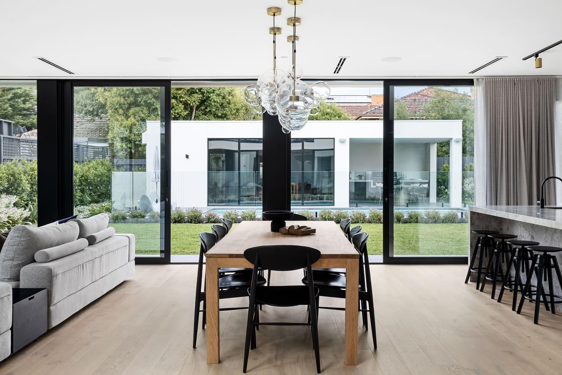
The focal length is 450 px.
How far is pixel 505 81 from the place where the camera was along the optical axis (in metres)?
6.05

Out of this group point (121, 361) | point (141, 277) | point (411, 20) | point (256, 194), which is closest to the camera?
point (121, 361)

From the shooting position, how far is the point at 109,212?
6491 millimetres

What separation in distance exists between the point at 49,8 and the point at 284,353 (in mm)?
3268

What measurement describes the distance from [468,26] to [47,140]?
5.53m

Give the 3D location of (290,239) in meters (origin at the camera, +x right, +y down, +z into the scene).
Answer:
(0.08, 0.42, 3.70)

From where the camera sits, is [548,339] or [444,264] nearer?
[548,339]

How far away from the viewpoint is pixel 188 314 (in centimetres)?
414

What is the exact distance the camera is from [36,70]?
5.81 m

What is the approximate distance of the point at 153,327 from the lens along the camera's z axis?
377cm

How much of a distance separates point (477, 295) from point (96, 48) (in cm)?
482

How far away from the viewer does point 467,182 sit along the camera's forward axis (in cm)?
633

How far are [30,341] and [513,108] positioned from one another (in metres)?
6.03

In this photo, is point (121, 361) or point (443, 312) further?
point (443, 312)

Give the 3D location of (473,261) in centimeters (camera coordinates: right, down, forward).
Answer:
(225, 87, 528)

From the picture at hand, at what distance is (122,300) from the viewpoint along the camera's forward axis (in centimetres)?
461

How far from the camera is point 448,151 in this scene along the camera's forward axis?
6.37 metres

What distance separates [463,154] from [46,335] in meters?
5.44

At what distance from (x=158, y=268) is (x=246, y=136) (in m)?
2.26

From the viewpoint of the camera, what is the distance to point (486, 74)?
235 inches

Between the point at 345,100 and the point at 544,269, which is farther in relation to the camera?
the point at 345,100

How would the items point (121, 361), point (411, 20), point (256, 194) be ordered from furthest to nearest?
1. point (256, 194)
2. point (411, 20)
3. point (121, 361)

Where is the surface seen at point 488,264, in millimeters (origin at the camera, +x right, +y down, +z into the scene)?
(2202, 813, 4789)
